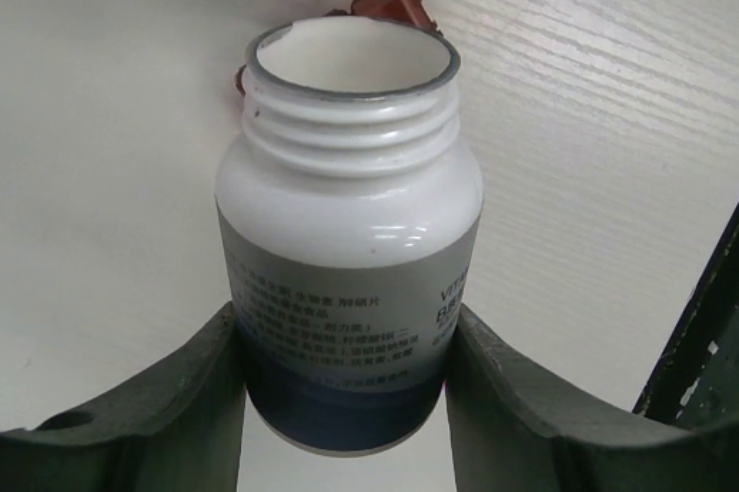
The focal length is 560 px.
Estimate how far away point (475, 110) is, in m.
0.259
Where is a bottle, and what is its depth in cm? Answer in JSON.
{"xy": [350, 178], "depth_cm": 8.9}
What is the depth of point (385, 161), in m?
0.088
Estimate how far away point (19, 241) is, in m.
0.276
